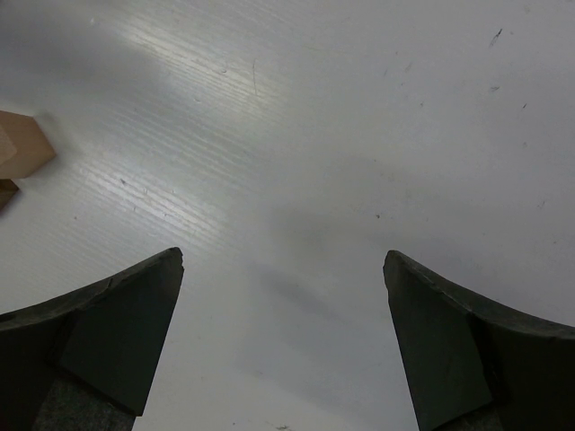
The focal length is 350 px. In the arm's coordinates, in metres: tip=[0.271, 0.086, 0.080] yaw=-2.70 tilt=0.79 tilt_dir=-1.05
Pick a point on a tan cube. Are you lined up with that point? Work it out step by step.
Tan cube: at (27, 150)
Going straight down, the gripper lands at: (297, 232)
Error right in the picture: about -0.159 m
Error up in the picture: about 0.051 m
Picture right, in the arm's axes = (cos(yaw), sin(yaw)) = (cos(-2.70), sin(-2.70)) = (-0.904, -0.427)
Picture up, in the arm's axes = (-sin(yaw), cos(yaw)) = (0.427, -0.904)
Move = error right * picture right + error up * picture up = -0.159 * (-0.904, -0.427) + 0.051 * (0.427, -0.904) = (0.166, 0.022) m
Goal = tip + move = (0.271, 0.086) + (0.166, 0.022) = (0.437, 0.108) m
Distance to move = sqrt(0.166^2 + 0.022^2) = 0.167 m
Lined up (within 0.02 m)? 0.167 >= 0.02, so no
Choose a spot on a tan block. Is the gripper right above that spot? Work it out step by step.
Tan block: at (9, 189)
Going straight down, the gripper lands at: (297, 232)
Error right in the picture: about -0.188 m
Error up in the picture: about 0.028 m
Picture right, in the arm's axes = (cos(yaw), sin(yaw)) = (cos(-2.70), sin(-2.70)) = (-0.904, -0.427)
Picture up, in the arm's axes = (-sin(yaw), cos(yaw)) = (0.427, -0.904)
Move = error right * picture right + error up * picture up = -0.188 * (-0.904, -0.427) + 0.028 * (0.427, -0.904) = (0.182, 0.055) m
Goal = tip + move = (0.271, 0.086) + (0.182, 0.055) = (0.453, 0.141) m
Distance to move = sqrt(0.182^2 + 0.055^2) = 0.190 m
Lined up (within 0.02 m)? 0.190 >= 0.02, so no
